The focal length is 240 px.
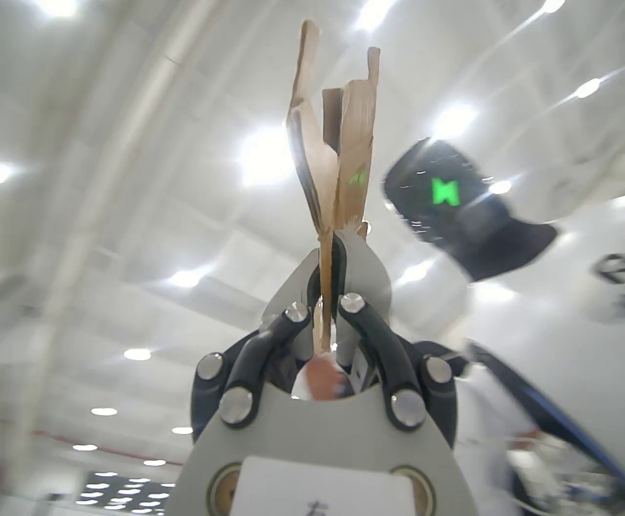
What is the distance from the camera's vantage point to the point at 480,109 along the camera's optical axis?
12.707 ft

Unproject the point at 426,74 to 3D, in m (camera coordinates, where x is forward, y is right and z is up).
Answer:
(3.595, 1.638, 2.729)

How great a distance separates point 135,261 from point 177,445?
486.0 centimetres

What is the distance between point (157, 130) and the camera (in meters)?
3.648

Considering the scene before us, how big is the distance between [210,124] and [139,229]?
223.4 centimetres

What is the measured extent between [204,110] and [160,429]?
7019 millimetres

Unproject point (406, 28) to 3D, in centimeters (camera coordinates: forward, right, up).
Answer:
(331.4, 124.0, 324.5)

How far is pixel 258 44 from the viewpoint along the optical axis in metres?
3.366

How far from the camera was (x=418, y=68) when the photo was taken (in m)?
3.557

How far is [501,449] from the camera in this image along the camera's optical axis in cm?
26.4

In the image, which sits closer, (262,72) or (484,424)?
(484,424)

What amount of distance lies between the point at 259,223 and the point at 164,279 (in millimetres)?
2137

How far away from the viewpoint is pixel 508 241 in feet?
1.189

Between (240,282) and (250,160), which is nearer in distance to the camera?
(250,160)

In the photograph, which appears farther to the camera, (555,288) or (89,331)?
(89,331)

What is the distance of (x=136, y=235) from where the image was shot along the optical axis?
4010mm

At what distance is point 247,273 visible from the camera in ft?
14.786

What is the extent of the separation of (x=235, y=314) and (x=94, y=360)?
3126 mm

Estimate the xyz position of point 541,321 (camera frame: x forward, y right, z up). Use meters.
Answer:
(0.239, 0.232, -0.078)

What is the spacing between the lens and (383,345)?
7.2 centimetres

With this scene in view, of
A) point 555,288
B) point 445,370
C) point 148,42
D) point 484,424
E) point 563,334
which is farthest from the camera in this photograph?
point 148,42

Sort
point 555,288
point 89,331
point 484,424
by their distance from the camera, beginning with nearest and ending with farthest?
point 555,288, point 484,424, point 89,331

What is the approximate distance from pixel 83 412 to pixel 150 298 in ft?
11.353
